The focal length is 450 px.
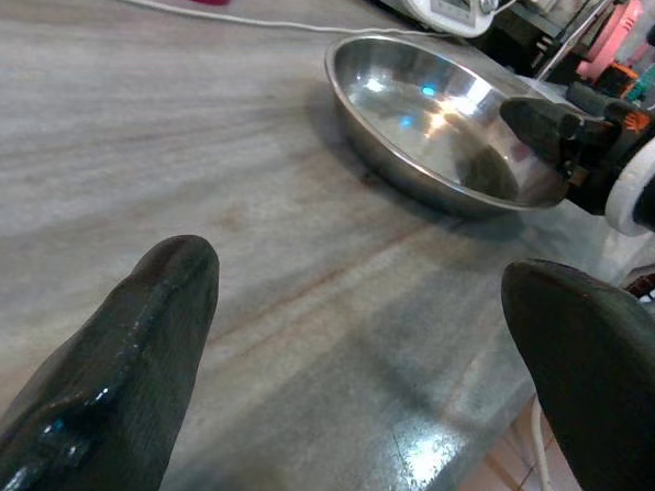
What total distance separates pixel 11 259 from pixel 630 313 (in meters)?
0.14

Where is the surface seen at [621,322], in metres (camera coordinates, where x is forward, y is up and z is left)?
(0.070, -0.012, -0.046)

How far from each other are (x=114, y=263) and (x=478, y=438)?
129 millimetres

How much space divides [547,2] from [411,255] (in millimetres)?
872

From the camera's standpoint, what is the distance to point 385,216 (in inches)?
8.48

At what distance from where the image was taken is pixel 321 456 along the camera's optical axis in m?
0.12

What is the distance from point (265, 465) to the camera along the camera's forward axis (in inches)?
4.43

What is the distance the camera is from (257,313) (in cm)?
14.4

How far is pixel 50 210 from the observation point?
0.14 m

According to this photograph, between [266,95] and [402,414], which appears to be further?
[266,95]

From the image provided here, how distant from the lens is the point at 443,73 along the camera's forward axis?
0.32m

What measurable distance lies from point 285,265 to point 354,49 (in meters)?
0.18

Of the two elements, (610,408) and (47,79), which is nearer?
(610,408)

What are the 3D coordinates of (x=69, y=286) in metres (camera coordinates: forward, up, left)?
(0.123, -0.011, 0.071)

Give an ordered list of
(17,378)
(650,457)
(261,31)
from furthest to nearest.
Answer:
(261,31) → (17,378) → (650,457)

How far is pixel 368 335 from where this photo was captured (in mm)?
158

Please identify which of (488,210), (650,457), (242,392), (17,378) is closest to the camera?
(650,457)

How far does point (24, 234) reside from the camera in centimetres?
12.8

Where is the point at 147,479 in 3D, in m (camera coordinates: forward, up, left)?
(0.068, -0.035, 0.027)

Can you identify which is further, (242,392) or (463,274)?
(463,274)

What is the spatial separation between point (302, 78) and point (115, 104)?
5.14 inches

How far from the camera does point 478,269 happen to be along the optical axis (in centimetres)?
21.8

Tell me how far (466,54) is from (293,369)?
0.63 m
